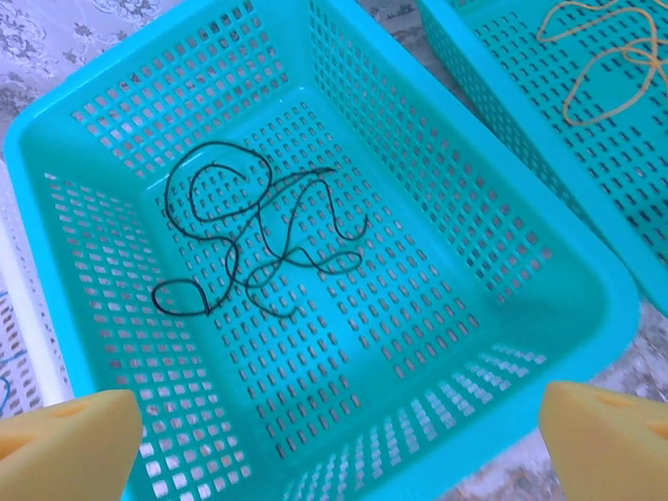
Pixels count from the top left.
The distance between the lens and the spot at pixel column 116, row 167 is 13.8 inches.
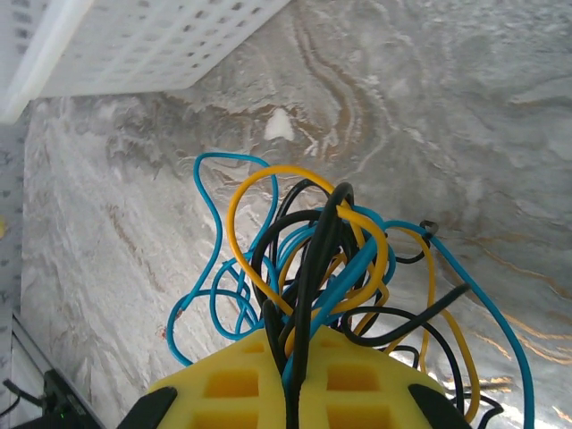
The distance between the lens and the spot at pixel column 517, row 229 is 4.7 inches.
